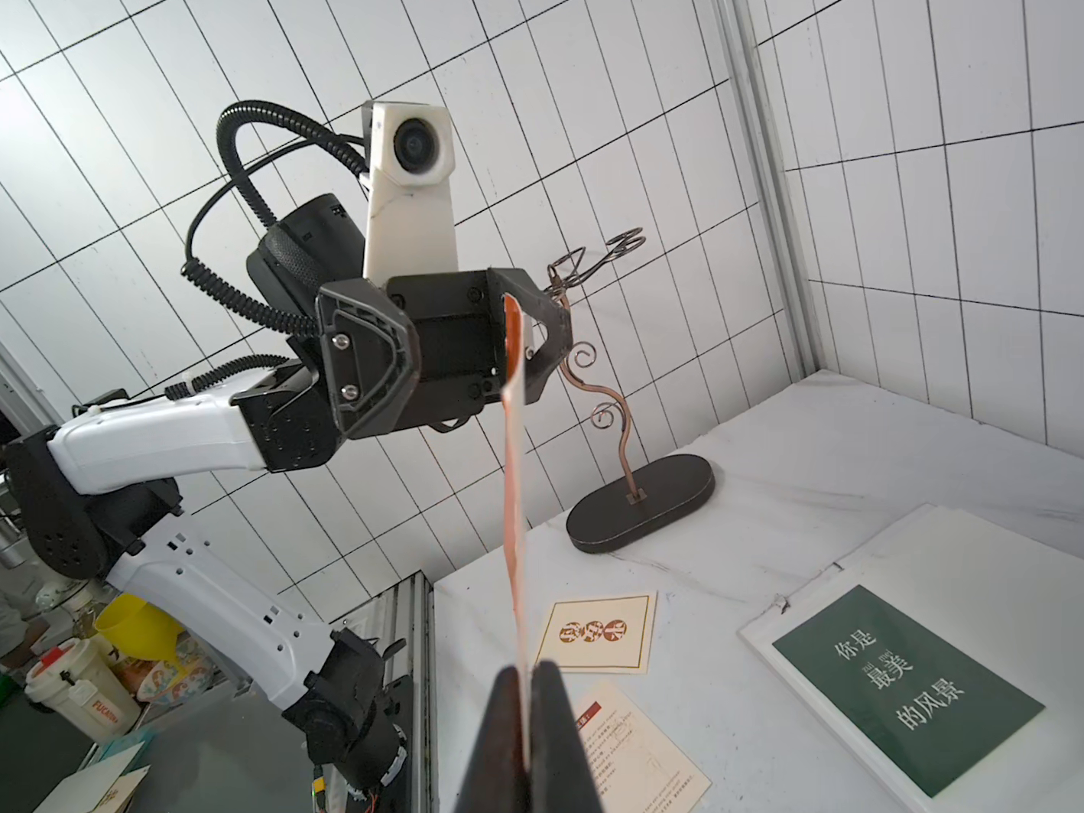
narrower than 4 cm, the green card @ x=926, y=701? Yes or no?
No
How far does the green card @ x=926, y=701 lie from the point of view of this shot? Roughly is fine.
Approx. 0.38 m
